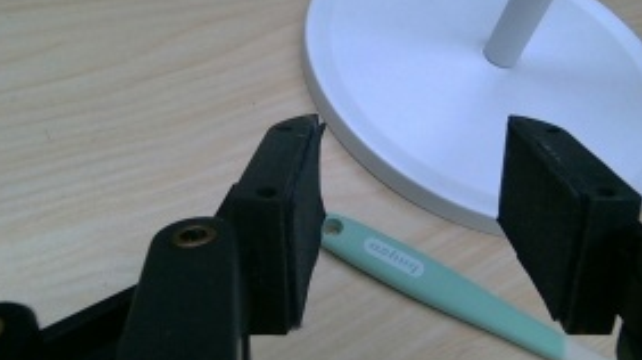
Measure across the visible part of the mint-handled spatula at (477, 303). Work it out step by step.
Physical size ≈ 1.4 cm
Endpoints: (467, 324), (484, 289)
Apparent size = √((484 - 467)² + (324 - 289)²) = 39 px
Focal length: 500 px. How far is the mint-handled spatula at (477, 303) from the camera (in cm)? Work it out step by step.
Distance from the camera = focal length × physical size / apparent size = 500 × 1.4 / 39 = 17.9 cm
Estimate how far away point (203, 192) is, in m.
0.20
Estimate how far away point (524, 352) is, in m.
0.18
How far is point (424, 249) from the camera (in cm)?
20.2
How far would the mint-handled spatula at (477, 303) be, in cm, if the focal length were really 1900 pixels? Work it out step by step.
Distance from the camera = focal length × physical size / apparent size = 1900 × 1.4 / 39 = 68.2 cm
